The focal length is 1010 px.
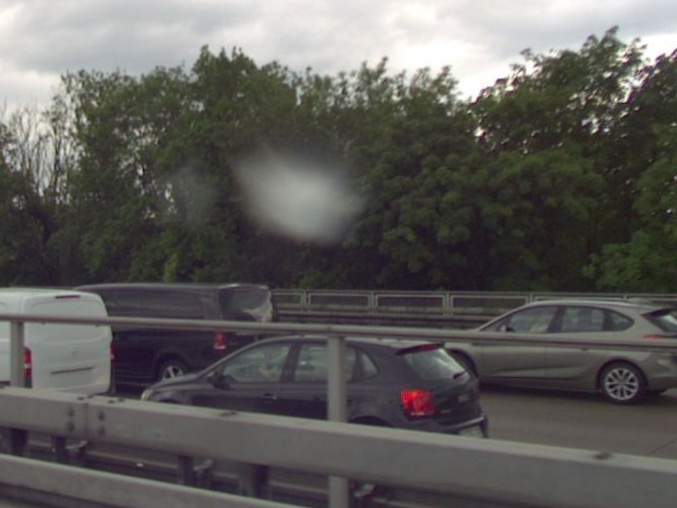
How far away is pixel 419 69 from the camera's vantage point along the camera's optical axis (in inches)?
1937

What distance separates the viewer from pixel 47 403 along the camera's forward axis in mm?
12537

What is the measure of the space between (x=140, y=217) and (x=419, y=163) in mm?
32937

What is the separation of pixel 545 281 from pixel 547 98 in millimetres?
6201

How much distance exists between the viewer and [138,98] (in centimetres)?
6723

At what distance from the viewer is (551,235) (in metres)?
37.6

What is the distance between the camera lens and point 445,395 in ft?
31.5

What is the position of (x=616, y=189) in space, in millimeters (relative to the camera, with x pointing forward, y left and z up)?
(39419, -9805, 2247)

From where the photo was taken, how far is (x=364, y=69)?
153 ft

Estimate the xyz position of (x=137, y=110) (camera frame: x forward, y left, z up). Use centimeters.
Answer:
(6530, 1322, 924)

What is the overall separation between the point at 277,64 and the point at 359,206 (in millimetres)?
19629

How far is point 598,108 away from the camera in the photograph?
128ft

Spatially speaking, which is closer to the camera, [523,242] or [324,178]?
[523,242]

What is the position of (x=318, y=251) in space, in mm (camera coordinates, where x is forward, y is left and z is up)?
(45118, 953, 109)

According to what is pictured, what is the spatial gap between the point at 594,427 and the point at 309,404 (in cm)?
529

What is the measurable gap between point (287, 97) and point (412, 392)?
3726cm

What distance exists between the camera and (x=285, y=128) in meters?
40.6

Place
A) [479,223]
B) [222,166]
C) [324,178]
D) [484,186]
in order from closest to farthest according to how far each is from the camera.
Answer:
[484,186] → [479,223] → [324,178] → [222,166]

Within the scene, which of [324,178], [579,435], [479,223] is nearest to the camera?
[579,435]

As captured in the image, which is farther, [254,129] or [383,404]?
[254,129]

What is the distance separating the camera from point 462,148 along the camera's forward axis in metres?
37.1

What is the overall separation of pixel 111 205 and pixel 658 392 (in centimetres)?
5653

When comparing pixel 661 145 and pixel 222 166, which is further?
pixel 222 166
